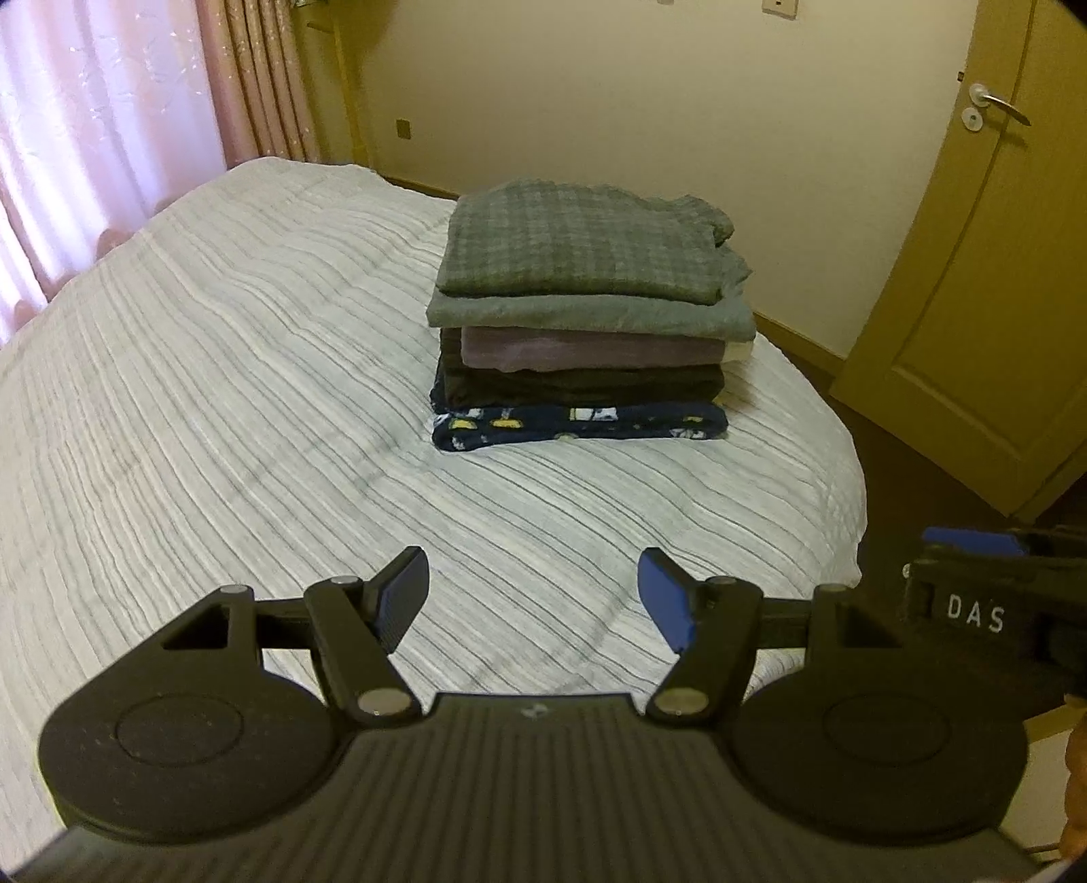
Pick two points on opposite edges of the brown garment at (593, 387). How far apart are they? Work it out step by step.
Real size ≈ 24.1 cm
Endpoints: (442, 367), (689, 401)
Size in the image = sqrt((689 - 442)^2 + (401 - 367)^2) = 249 px
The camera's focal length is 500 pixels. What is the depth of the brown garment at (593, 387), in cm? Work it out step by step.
Distance from the camera = focal length * real size / size in the image = 500 * 24.1 / 249 = 48.4 cm
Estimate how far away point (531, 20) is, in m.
1.12
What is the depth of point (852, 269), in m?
1.11
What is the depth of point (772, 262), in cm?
126.8
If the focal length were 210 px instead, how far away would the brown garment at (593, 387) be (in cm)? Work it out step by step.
Distance from the camera = focal length * real size / size in the image = 210 * 24.1 / 249 = 20.3 cm
